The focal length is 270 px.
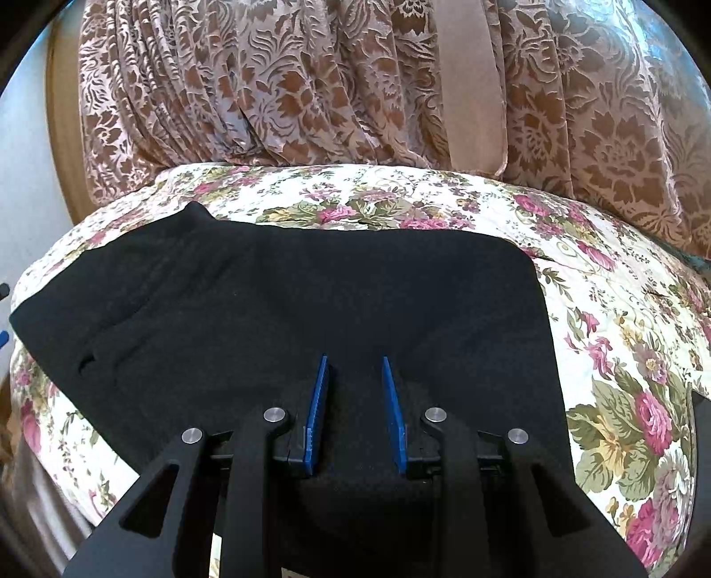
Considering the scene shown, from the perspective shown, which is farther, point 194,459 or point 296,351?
point 296,351

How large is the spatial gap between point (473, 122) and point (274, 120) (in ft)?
1.24

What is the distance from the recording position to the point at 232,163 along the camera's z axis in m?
0.55

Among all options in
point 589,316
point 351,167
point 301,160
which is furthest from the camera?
point 301,160

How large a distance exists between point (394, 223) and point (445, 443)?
0.805 ft

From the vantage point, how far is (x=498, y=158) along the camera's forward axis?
38.2 centimetres

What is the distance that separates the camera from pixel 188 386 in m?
0.12

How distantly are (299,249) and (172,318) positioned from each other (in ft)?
0.33

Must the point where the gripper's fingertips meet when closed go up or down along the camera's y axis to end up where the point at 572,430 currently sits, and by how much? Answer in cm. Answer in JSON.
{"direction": "down", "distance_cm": 3.8}

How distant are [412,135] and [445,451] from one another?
20.04 inches

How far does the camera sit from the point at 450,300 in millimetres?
144

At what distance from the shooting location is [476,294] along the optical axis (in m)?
0.14

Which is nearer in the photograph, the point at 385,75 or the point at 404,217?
the point at 404,217

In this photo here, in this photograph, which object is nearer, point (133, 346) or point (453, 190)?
point (133, 346)

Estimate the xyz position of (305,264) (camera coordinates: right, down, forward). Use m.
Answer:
(-0.032, -0.021, 0.171)

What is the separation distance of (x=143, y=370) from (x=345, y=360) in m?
0.13

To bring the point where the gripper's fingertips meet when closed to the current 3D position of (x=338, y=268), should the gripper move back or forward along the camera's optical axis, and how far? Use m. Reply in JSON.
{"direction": "forward", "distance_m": 0.037}

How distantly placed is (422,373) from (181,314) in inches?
6.08

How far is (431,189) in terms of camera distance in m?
0.36

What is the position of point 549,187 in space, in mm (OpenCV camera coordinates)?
(400, -227, 428)

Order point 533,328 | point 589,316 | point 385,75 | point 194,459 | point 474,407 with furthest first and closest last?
point 385,75, point 589,316, point 533,328, point 474,407, point 194,459

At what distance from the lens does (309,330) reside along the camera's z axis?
0.470 feet

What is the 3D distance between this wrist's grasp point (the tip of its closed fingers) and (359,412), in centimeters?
2.4

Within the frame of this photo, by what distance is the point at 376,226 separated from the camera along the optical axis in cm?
27.4

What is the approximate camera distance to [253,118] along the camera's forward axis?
451 mm

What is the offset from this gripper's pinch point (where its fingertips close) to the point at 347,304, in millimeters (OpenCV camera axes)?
(-6, -33, 21)

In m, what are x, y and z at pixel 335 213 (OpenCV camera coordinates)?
(-0.024, -0.098, 0.309)
